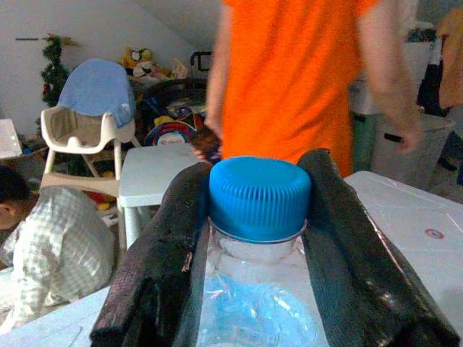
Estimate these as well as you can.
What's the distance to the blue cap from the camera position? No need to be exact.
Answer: Approx. 7 centimetres
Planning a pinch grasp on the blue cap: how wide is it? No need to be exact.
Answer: Approx. 3 centimetres
